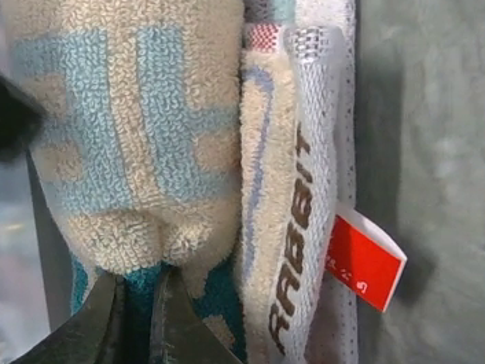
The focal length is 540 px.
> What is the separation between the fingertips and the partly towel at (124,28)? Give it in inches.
2.7
